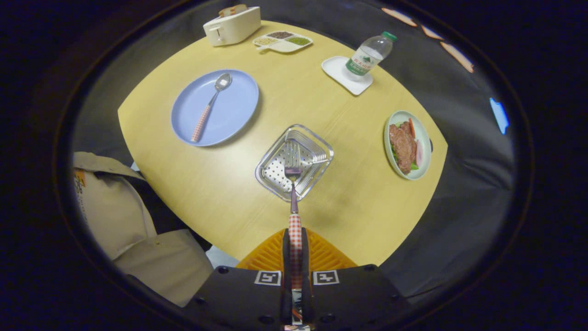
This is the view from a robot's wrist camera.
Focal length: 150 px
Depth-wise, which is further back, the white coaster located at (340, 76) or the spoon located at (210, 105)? The white coaster
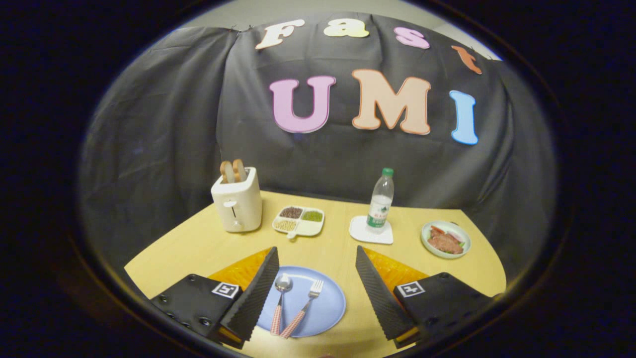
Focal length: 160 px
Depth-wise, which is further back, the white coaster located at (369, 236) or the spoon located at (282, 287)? The white coaster
